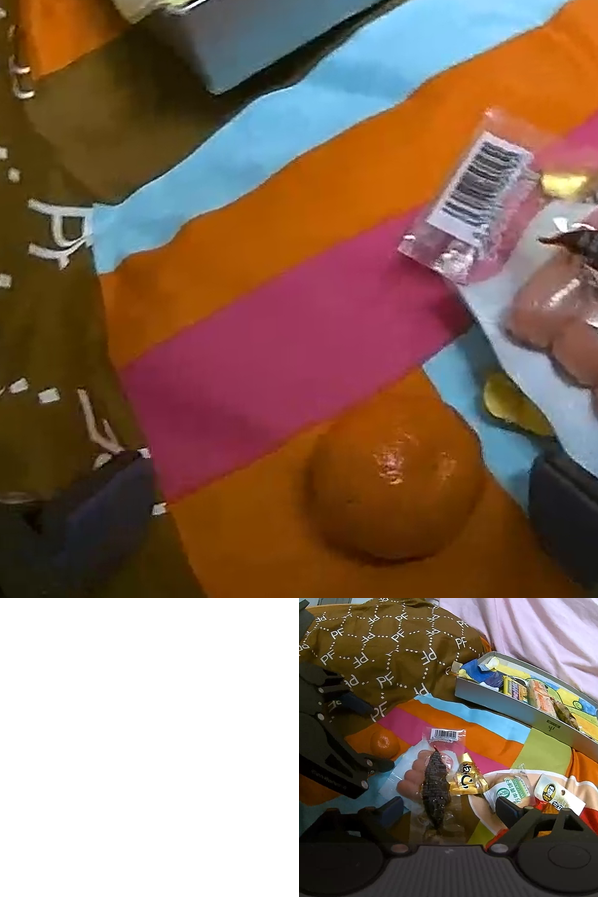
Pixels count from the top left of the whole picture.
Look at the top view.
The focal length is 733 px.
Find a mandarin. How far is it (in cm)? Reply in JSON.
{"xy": [395, 498], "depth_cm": 14.3}
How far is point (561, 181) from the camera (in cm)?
21.3
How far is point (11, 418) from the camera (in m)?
0.161
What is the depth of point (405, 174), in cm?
20.9
